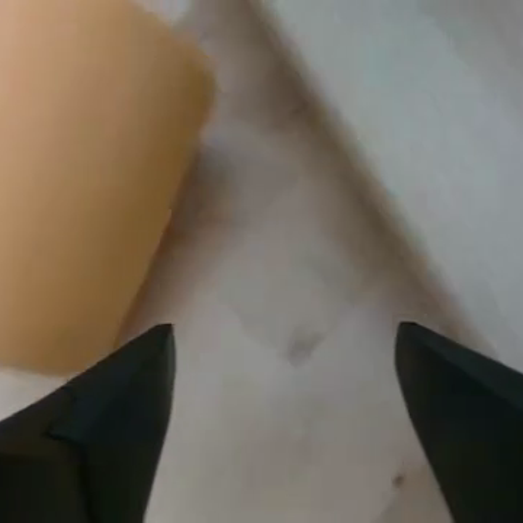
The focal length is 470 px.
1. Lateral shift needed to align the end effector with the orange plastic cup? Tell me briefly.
I'd say 60 mm left.
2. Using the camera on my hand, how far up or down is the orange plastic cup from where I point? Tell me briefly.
Shift 34 mm up to line up.
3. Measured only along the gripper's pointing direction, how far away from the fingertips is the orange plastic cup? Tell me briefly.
26 mm in the pointing direction.
